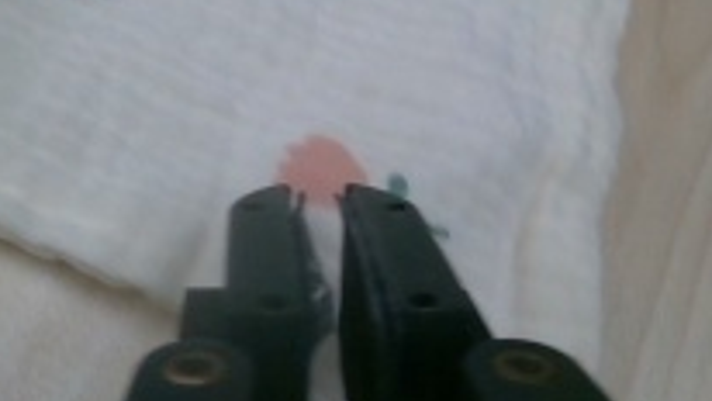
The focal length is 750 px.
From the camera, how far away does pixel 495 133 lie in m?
0.125

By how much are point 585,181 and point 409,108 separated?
39 mm

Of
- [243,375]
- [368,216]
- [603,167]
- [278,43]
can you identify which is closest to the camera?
[243,375]

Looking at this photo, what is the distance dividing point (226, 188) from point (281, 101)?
2.0cm

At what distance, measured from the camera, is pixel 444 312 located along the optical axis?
0.076 m

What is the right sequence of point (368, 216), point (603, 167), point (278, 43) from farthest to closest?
point (603, 167) > point (278, 43) > point (368, 216)

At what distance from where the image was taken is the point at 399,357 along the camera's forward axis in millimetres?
76

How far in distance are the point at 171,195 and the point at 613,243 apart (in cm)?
8.2

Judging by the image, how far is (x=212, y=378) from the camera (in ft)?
0.223

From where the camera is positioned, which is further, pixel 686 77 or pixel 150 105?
pixel 686 77

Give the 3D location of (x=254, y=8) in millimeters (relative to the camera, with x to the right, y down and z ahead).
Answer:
(-18, -33, 128)

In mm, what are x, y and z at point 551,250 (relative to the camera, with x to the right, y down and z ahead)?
(32, 8, 131)

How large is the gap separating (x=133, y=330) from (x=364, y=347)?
45mm

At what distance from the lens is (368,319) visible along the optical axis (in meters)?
0.083

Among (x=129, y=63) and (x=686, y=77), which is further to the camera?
(x=686, y=77)

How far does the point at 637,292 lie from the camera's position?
13.9 cm

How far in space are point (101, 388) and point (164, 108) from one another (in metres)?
0.043

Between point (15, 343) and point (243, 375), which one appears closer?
point (243, 375)

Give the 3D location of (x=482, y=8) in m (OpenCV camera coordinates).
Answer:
(0.024, -0.038, 0.153)

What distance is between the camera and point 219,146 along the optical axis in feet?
0.358

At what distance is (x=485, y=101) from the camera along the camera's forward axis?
12.9cm

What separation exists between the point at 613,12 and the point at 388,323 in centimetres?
11.4

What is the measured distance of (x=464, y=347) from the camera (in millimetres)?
77
